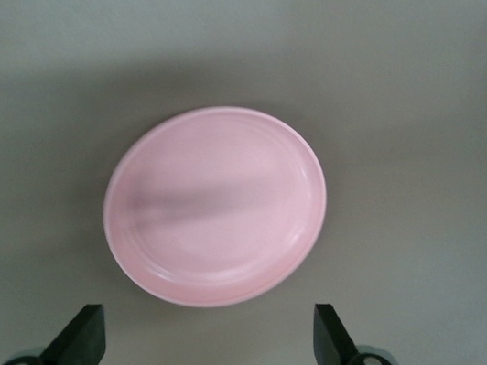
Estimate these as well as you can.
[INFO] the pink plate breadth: 0.20 meters
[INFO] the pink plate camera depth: 0.33 meters
